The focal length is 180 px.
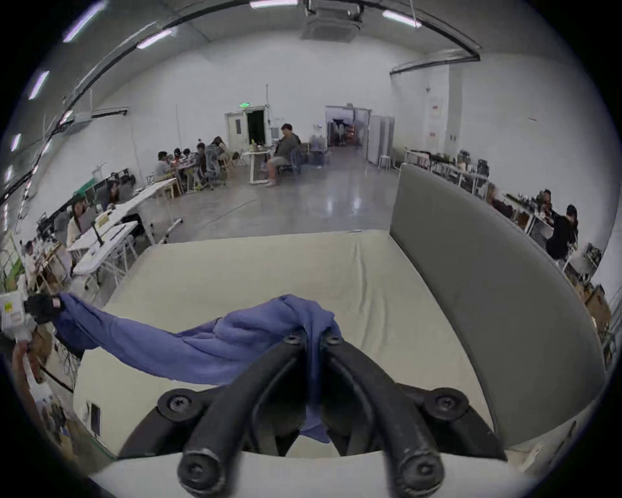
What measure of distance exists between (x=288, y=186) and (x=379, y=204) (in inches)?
74.06

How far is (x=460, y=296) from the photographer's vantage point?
58.0cm

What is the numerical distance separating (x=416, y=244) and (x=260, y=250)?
35.68 inches

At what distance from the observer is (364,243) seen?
1131 millimetres

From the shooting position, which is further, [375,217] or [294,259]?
[375,217]

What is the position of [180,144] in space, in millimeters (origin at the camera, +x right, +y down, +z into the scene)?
(-4855, -3895, 5002)

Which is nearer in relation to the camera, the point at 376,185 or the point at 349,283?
the point at 349,283

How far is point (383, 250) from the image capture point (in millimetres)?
1067

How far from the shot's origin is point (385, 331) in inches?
25.27

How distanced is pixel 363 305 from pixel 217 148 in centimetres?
466.6

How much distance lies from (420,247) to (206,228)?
2511 millimetres

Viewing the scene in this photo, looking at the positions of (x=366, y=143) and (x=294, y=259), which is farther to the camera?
(x=366, y=143)

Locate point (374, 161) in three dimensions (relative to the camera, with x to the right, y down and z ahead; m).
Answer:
(2.176, -2.986, 5.608)

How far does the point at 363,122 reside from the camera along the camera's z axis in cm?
562.6

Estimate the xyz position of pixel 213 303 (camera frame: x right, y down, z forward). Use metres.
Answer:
(-0.456, 0.255, 0.760)

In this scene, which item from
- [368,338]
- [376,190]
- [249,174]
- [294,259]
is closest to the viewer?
[368,338]

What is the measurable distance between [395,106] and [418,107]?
43.55 inches

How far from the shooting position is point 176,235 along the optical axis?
2193 mm

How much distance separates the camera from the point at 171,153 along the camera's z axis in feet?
16.696

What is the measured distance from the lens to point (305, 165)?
17.501 ft

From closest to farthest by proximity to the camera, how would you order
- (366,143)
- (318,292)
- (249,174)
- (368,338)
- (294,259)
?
(368,338), (318,292), (294,259), (249,174), (366,143)

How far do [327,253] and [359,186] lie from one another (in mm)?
3099

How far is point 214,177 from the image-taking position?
3.836m
